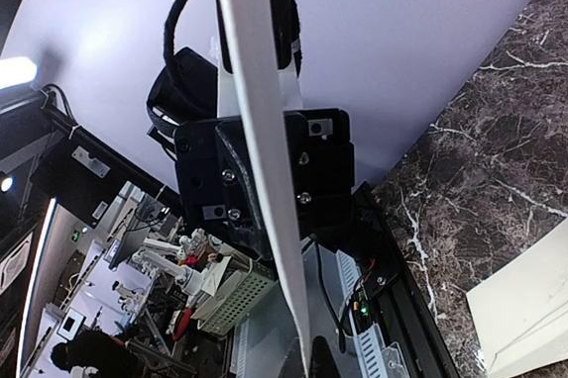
### What left-right shift would put the TCP in line with the paper seen at (549, 306), in inches? Positive means left.
-9.2

### How far to go forward till I'm level with the paper seen at (549, 306), in inches?
4.6

